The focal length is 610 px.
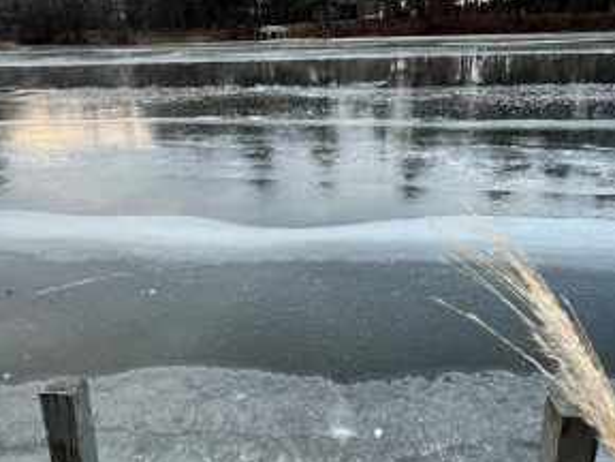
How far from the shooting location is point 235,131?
1266cm

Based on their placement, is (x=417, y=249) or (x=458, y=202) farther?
(x=458, y=202)

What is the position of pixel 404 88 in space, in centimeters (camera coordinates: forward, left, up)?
(1748, -284, 411)

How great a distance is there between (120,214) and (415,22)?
38.5 meters

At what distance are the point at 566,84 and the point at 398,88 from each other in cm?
479

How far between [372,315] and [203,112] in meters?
10.8

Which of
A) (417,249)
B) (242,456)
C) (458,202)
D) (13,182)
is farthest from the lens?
(13,182)

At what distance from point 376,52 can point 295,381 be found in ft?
85.9

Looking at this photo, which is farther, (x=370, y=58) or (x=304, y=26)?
(x=304, y=26)

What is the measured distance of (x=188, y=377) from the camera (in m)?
4.41

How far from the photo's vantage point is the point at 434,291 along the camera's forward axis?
18.2 ft

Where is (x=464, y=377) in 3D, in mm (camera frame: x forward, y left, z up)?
(4281, -1123, -1039)

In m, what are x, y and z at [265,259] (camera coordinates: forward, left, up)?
(6.38, 0.43, -0.30)

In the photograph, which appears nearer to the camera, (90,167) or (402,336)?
(402,336)

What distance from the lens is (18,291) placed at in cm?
583

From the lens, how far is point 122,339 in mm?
4992

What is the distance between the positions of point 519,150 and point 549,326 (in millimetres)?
9649

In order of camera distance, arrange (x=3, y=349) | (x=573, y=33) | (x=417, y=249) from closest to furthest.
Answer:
1. (x=3, y=349)
2. (x=417, y=249)
3. (x=573, y=33)

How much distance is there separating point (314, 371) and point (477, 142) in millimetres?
7660

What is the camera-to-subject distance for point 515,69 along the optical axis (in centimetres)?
2057

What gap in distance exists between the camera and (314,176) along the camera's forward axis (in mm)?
9221

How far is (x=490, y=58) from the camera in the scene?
2415 cm

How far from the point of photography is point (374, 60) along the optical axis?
25.2 m
